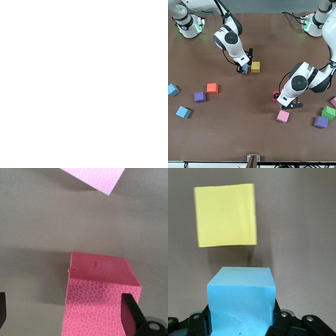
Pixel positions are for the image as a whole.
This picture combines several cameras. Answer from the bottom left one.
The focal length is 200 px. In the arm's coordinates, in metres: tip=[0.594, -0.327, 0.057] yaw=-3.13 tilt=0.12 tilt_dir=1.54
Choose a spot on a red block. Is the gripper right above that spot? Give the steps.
Red block: at (99, 307)
Going straight down, the gripper lands at: (63, 302)
Offset right in the picture: about 0.030 m
Offset up in the picture: about -0.005 m
Picture right, in the arm's axes = (cos(yaw), sin(yaw)) = (cos(-3.13), sin(-3.13)) = (-1.000, -0.012)
Picture up, in the arm's axes = (-sin(yaw), cos(yaw)) = (0.012, -1.000)
Move = offset right * picture right + offset up * picture up = 0.030 * (-1.000, -0.012) + (-0.005) * (0.012, -1.000) = (-0.030, 0.005) m
New position = tip + move = (0.594, -0.327) + (-0.030, 0.005) = (0.564, -0.322) m
Distance to move = sqrt((-0.030)^2 + 0.005^2) = 0.030 m
Lined up (within 0.02 m)? 0.030 >= 0.02, so no
